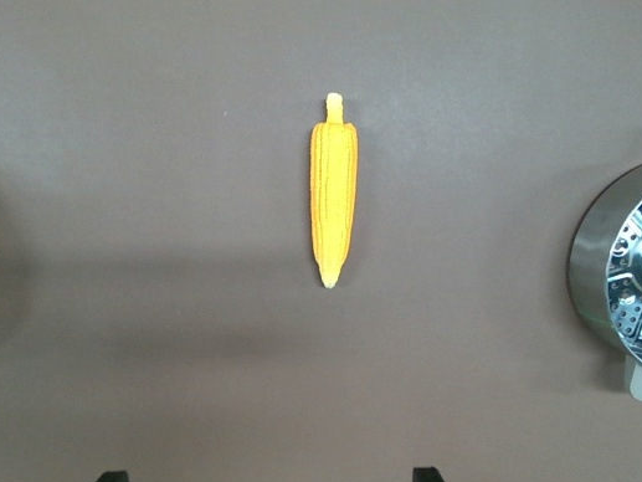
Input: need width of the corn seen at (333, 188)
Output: 5.0 centimetres.
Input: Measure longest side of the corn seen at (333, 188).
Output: 20.3 centimetres.
